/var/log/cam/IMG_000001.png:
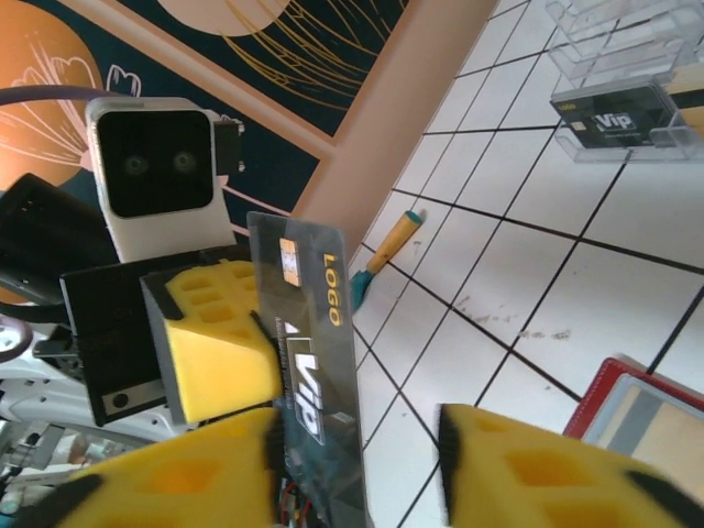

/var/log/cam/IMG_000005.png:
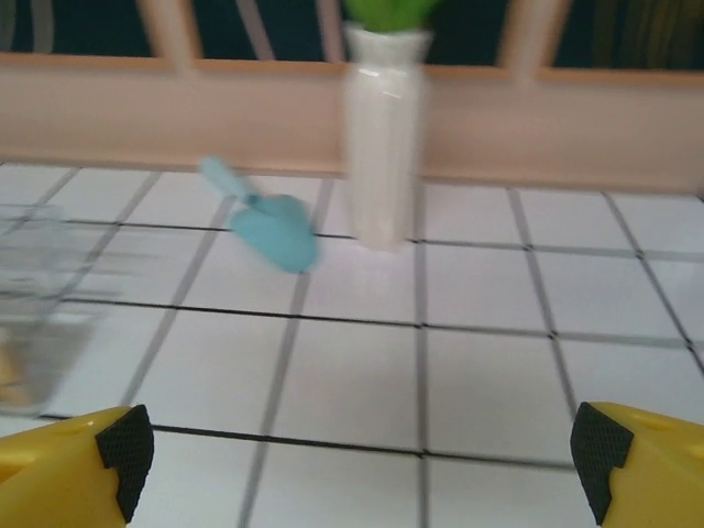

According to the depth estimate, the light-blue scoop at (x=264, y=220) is 39.1 cm from the camera.
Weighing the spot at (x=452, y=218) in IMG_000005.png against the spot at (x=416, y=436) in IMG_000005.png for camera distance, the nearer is the spot at (x=416, y=436) in IMG_000005.png.
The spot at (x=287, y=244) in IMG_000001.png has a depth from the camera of 10.2 cm.
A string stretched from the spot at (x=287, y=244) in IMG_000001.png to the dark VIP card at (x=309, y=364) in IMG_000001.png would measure 3.0 cm.
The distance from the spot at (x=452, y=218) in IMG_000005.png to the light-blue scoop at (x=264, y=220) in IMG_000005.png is 18.4 cm.
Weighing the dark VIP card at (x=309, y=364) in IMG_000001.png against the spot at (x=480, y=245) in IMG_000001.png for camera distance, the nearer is the dark VIP card at (x=309, y=364) in IMG_000001.png.
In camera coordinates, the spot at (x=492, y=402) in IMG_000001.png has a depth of 33.2 cm.
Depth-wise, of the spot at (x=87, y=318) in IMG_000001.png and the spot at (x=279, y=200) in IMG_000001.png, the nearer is the spot at (x=87, y=318) in IMG_000001.png.
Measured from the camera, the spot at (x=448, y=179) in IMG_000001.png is 55.1 cm away.
